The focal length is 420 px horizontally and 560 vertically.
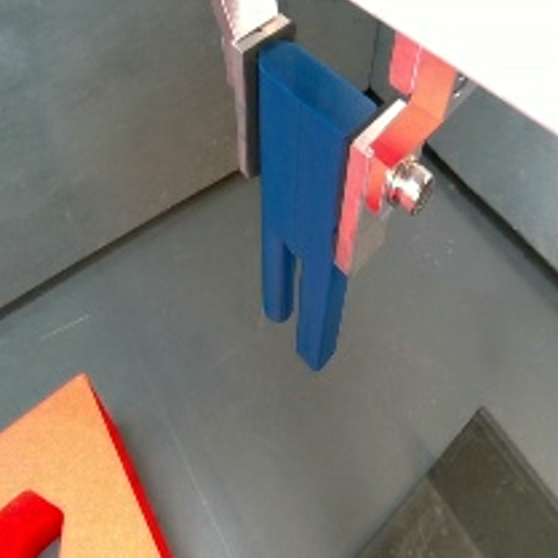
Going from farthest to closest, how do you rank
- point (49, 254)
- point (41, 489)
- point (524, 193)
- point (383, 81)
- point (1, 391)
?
point (383, 81) → point (524, 193) → point (49, 254) → point (1, 391) → point (41, 489)

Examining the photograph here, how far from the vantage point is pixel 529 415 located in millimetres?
244

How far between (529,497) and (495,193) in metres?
0.172

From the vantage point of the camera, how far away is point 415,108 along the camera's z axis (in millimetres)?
104

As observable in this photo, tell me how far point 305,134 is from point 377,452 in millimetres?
157

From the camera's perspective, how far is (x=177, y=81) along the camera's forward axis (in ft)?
0.960

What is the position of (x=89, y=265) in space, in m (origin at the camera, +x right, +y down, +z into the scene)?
(-0.129, -0.007, 0.284)

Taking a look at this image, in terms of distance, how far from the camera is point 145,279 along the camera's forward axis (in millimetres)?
281

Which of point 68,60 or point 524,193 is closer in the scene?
point 68,60

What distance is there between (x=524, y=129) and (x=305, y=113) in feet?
0.807

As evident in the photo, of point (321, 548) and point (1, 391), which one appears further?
point (1, 391)

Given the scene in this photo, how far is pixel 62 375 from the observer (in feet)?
0.815

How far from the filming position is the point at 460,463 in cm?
20.9

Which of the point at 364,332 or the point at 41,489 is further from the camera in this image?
the point at 364,332

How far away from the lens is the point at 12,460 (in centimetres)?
17.6

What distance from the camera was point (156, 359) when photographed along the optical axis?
0.255 meters

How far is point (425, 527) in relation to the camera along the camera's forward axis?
0.209 m

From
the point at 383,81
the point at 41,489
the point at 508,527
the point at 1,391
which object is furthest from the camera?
the point at 383,81

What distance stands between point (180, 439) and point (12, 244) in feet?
0.461

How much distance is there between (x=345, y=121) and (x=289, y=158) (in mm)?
26

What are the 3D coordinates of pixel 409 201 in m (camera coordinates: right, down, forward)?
(0.035, -0.015, 0.110)

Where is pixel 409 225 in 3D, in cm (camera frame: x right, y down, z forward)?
(9.6, -3.0, 30.8)

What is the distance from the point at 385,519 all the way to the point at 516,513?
0.062 m
